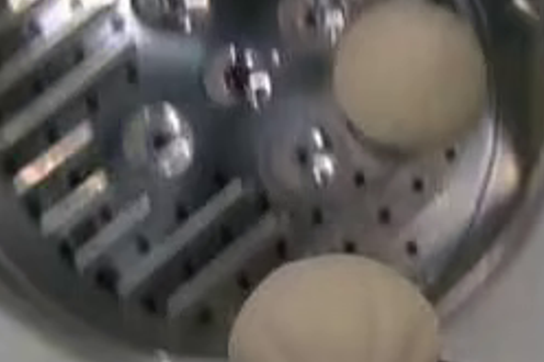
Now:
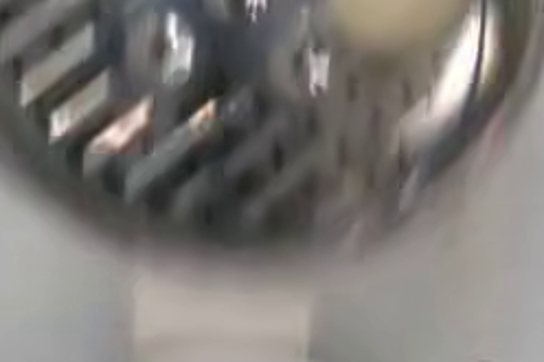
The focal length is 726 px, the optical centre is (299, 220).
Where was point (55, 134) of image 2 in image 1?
[47, 232]
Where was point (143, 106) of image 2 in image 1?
[139, 204]
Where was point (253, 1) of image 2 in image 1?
[255, 94]
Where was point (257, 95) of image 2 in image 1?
[260, 190]
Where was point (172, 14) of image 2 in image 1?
[170, 109]
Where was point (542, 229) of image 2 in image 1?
out of view
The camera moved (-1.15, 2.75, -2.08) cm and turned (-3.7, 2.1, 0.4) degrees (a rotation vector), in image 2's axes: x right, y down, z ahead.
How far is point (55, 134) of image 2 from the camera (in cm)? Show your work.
Match in image 1: (47, 232)
Lens distortion: small
With the camera's turn undone = (47, 232) rotated by (3.7, -2.1, -0.4) degrees = (16, 187)
Disparity in y = 187 - 134 = 53 px
Pixels from centre = 187 - 220 = -33 px
Depth = (focal length * move down - pixels from centre * move ahead) / disparity = (726 * 2.75 - (-33) * (-2.08)) / 53 = (1996.5 - 68.64) / 53 = 1927.86 / 53 = 36.4 cm
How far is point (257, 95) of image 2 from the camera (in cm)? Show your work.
Match in image 1: (260, 190)
Lens distortion: small
With the camera's turn undone = (260, 190) rotated by (3.7, -2.1, -0.4) degrees = (233, 143)
Disparity in y = 143 - 95 = 48 px
Pixels from centre = 143 - 220 = -77 px
Depth = (focal length * move down - pixels from centre * move ahead) / disparity = (726 * 2.75 - (-77) * (-2.08)) / 48 = (1996.5 - 160.16) / 48 = 1836.34 / 48 = 38.3 cm
